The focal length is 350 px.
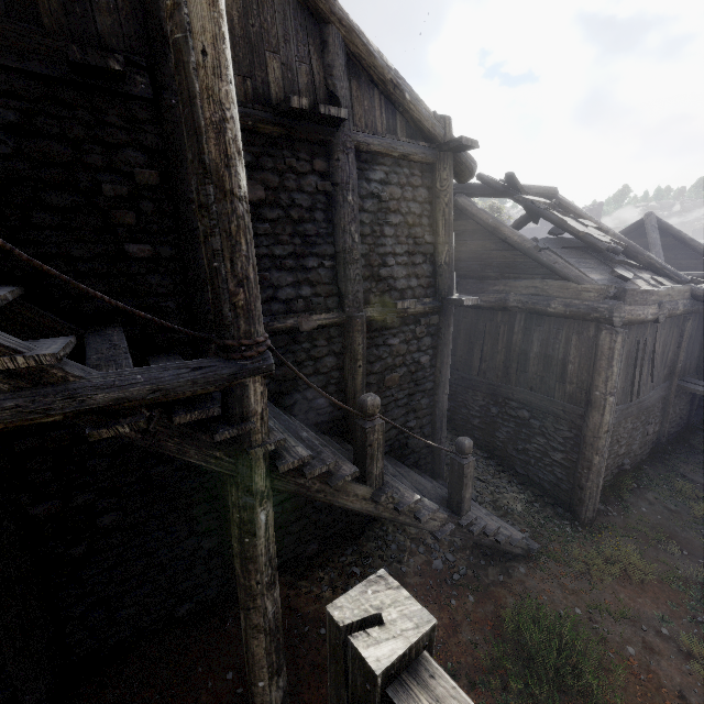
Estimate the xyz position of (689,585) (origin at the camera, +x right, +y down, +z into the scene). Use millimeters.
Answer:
(6634, 4599, 6926)

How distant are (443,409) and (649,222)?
17129mm

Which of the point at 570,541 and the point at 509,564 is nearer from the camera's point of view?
the point at 509,564

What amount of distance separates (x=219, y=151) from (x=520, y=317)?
8662 mm

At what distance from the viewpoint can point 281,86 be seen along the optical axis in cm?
504

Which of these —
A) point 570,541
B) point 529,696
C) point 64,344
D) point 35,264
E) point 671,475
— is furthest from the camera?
point 671,475

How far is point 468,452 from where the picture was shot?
18.0ft

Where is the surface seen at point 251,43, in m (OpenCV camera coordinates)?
(-1.35, -4.13, 4.71)

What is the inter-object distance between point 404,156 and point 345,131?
1.34 meters

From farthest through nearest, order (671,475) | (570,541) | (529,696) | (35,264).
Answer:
(671,475) → (570,541) → (529,696) → (35,264)

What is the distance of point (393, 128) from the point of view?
20.5ft

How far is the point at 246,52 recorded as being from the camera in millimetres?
4672

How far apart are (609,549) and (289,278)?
865 centimetres

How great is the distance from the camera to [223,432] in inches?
122

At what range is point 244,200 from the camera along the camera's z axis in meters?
2.92

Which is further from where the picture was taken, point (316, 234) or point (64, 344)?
point (316, 234)

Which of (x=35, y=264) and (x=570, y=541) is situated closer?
(x=35, y=264)

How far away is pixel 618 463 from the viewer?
9.52m

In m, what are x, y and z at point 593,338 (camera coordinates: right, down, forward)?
(5.51, -0.31, 8.03)

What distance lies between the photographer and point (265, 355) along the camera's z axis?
3.26 metres

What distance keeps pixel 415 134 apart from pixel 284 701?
8737 mm

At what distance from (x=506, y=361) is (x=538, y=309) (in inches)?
65.3

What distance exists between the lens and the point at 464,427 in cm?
1114
